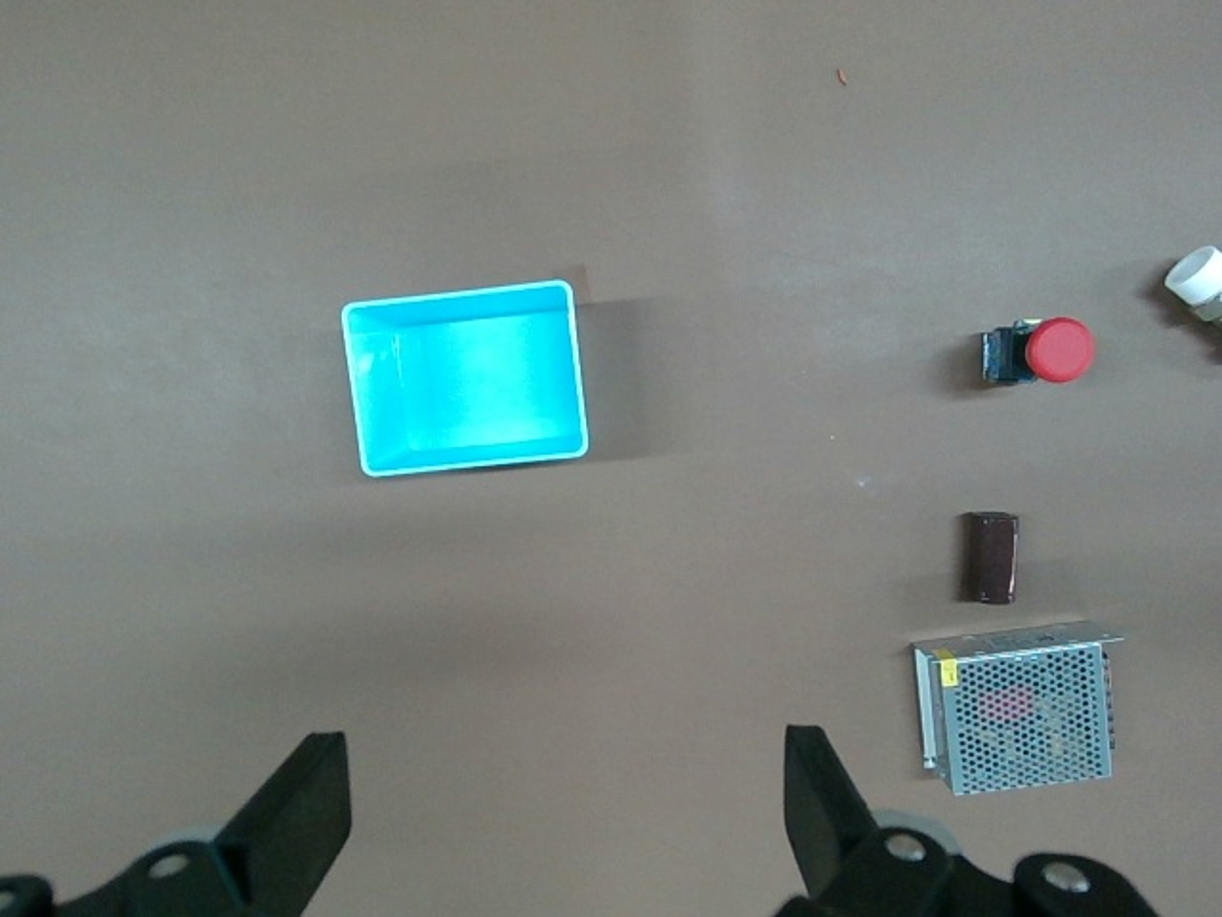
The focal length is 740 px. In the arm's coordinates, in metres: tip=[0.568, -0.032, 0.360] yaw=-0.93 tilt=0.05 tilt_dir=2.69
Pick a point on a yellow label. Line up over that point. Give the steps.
Yellow label: at (948, 663)
Going straight down, the gripper lands at: (628, 494)
Offset right in the image ≈ 0.217 m
Offset up in the image ≈ -0.113 m
Image right, in the arm's axes = (cos(yaw), sin(yaw)) = (cos(-0.93), sin(-0.93)) = (0.598, -0.802)
Image up, in the arm's axes = (-sin(yaw), cos(yaw)) = (0.802, 0.598)
Move = offset right × image right + offset up × image up = 0.217 × (0.598, -0.802) + (-0.113) × (0.802, 0.598) = (0.039, -0.242) m
Target = tip + move = (0.568, -0.032) + (0.039, -0.242) = (0.607, -0.274) m
Distance to move = √(0.039² + (-0.242)²) = 0.245 m
Lined up to begin with (within 0.02 m)? 0.245 ≥ 0.02, so no
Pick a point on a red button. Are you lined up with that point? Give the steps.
Red button: at (1058, 344)
Going straight down, the gripper lands at: (628, 494)
Offset right in the image ≈ 0.262 m
Offset up in the image ≈ 0.098 m
Image right, in the arm's axes = (cos(yaw), sin(yaw)) = (cos(-0.93), sin(-0.93)) = (0.598, -0.802)
Image up, in the arm's axes = (-sin(yaw), cos(yaw)) = (0.802, 0.598)
Move = offset right × image right + offset up × image up = 0.262 × (0.598, -0.802) + 0.098 × (0.802, 0.598) = (0.235, -0.152) m
Target = tip + move = (0.568, -0.032) + (0.235, -0.152) = (0.803, -0.184) m
Distance to move = √(0.235² + (-0.152)²) = 0.280 m
Lined up (within 0.02 m)? 0.280 ≥ 0.02, so no
